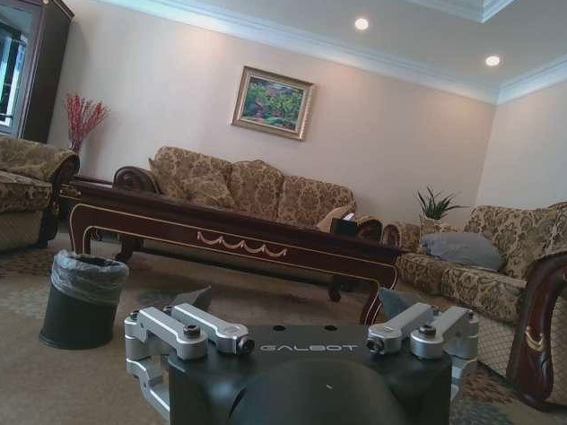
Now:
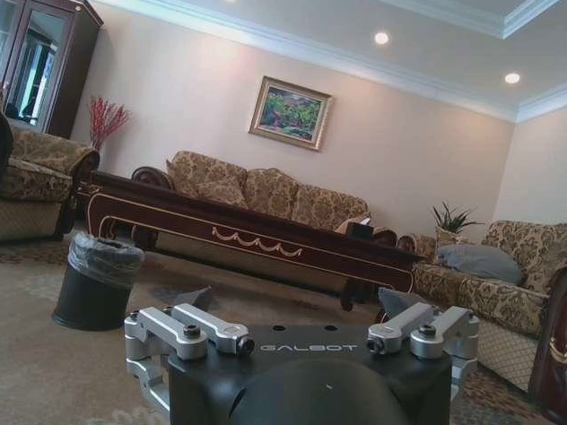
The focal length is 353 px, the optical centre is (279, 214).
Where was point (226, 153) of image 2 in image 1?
[210, 147]
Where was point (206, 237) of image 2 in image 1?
[192, 242]
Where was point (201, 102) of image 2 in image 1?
[181, 95]
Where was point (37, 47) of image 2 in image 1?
[6, 40]
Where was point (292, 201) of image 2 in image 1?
[277, 193]
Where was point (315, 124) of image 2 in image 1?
[298, 113]
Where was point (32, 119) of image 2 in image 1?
[7, 117]
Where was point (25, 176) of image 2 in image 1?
[2, 188]
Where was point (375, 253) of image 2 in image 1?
[359, 249]
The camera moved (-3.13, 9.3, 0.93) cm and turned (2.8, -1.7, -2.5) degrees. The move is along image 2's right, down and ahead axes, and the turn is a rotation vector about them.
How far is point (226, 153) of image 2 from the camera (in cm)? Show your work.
Match in image 1: (210, 147)
Lens distortion: small
Without the rotation = (210, 147) rotated by (-2.8, 1.7, 2.5) degrees = (224, 162)
Shift in y = 162 − 153 = 9 px, too small to triangulate
Estimated depth ≈ 381.3 cm
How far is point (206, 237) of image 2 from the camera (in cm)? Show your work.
Match in image 1: (192, 242)
Lens distortion: small
Without the rotation = (192, 242) rotated by (-2.8, 1.7, 2.5) degrees = (201, 256)
Shift in y = 256 − 237 = 19 px
Pixels from centre = 256 − 214 = 42 px
Depth = (focal length × move down − pixels from centre × move ahead) / shift = (353 × 9.3 − 42 × 0.93) / 19 = (3282.9 − 39.06) / 19 = 3243.84 / 19 = 170.7 cm
